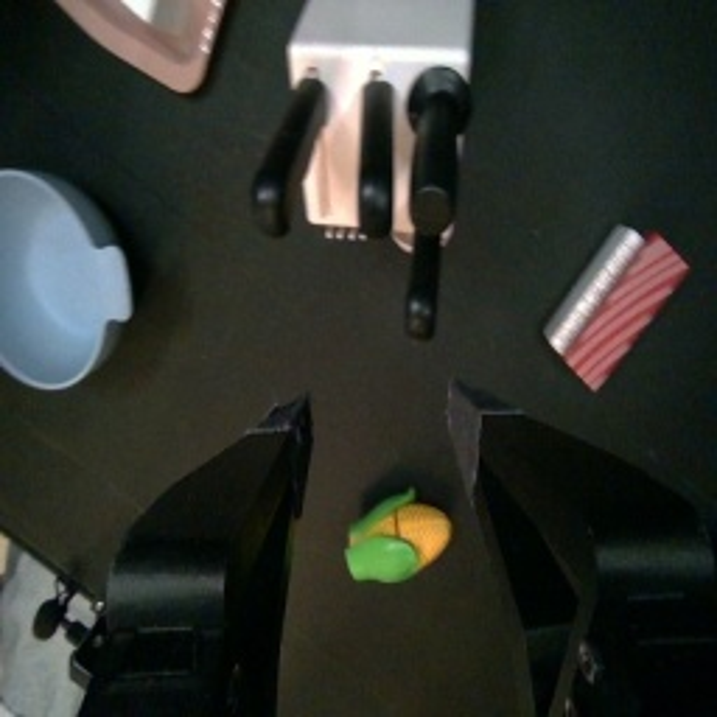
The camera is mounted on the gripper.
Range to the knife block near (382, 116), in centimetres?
Around 16.0 centimetres.

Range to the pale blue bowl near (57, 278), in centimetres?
Around 35.2 centimetres.

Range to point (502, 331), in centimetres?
Around 31.8 centimetres.

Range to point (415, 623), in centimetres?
Around 39.1 centimetres.

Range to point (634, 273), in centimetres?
Around 28.2 centimetres.

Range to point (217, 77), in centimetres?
Around 30.8 centimetres.

